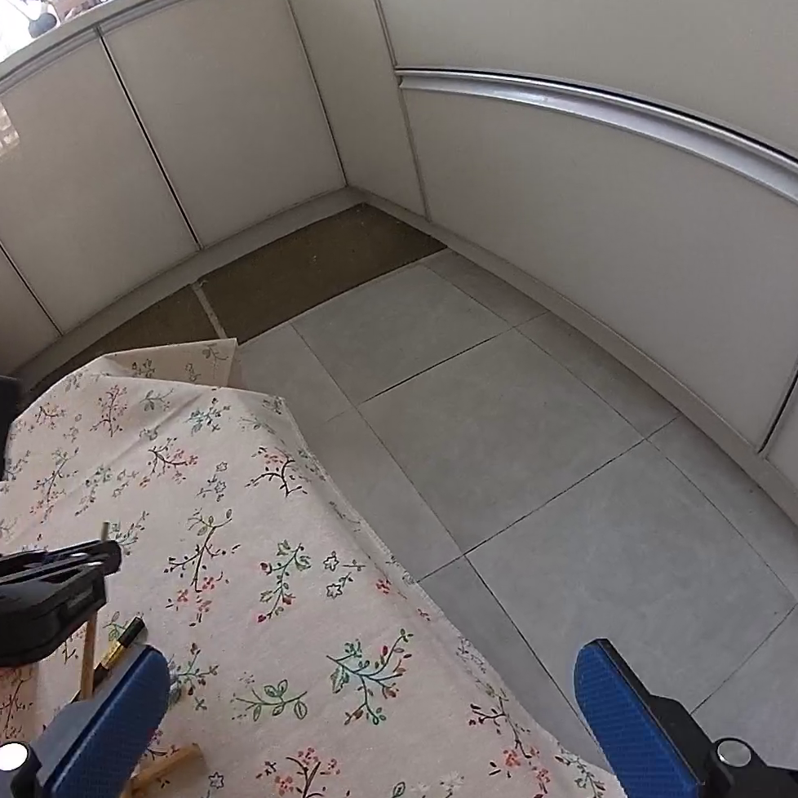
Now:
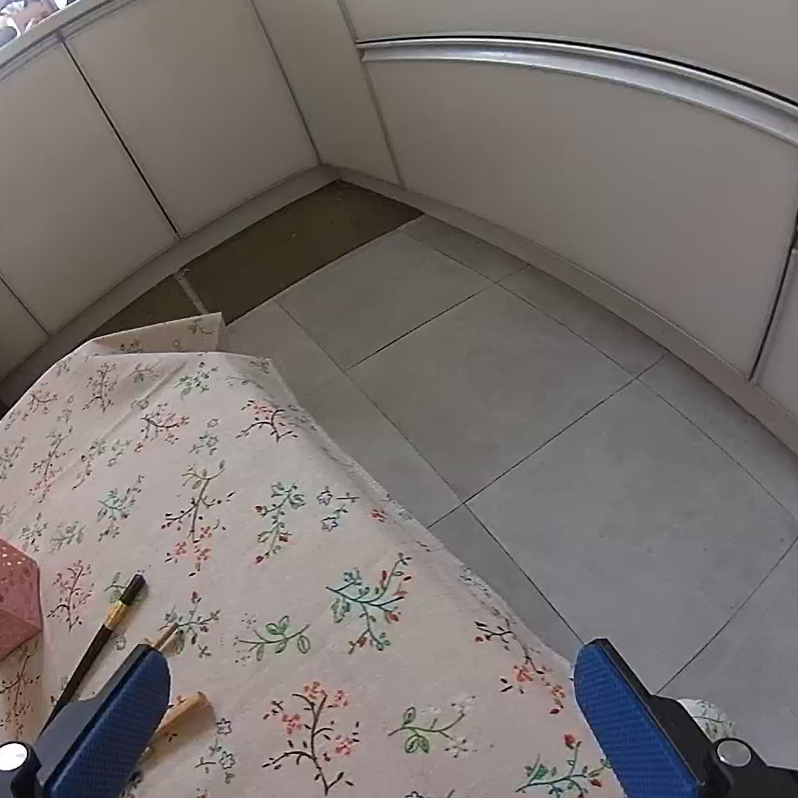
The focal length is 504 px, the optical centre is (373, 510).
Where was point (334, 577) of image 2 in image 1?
[335, 646]
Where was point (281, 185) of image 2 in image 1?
[306, 204]
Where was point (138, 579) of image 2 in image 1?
[137, 622]
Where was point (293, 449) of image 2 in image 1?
[301, 506]
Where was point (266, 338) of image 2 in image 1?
[278, 363]
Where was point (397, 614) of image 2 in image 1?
[395, 691]
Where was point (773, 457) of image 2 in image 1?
[773, 528]
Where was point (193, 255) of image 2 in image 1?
[212, 267]
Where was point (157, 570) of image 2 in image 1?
[157, 615]
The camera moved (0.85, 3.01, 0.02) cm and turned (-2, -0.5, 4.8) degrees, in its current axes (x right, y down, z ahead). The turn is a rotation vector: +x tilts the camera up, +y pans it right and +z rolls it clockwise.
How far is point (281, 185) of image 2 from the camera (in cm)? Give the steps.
Match in image 1: (306, 204)
Lens distortion: too large to triangulate
Depth ≈ 106.6 cm
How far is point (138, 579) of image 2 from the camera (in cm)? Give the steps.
Match in image 1: (137, 622)
Lens distortion: too large to triangulate
Depth ≈ 29.9 cm
